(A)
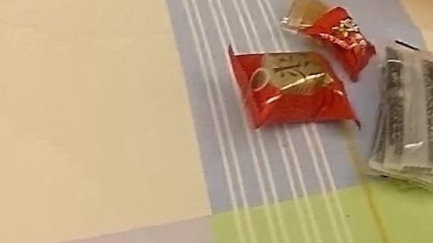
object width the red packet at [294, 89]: 3.6 cm
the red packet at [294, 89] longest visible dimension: 5.1 cm
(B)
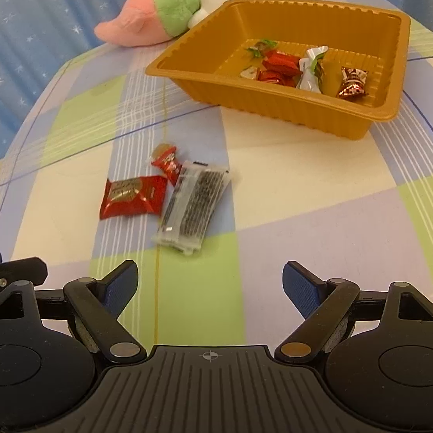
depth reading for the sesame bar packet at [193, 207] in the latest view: 24.7 cm
